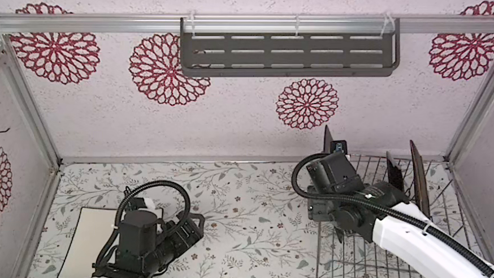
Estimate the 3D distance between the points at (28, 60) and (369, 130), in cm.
92.7
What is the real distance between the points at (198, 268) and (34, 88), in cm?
62.6
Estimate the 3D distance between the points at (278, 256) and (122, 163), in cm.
53.5
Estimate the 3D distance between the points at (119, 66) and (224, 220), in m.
0.466
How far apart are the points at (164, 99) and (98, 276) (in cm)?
60.8
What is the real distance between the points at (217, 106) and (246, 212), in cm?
29.7
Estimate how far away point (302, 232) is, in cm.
108.5
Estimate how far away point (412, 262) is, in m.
0.557
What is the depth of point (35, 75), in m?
1.056
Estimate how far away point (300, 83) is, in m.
1.097
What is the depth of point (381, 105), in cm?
115.3
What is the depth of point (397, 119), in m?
1.175
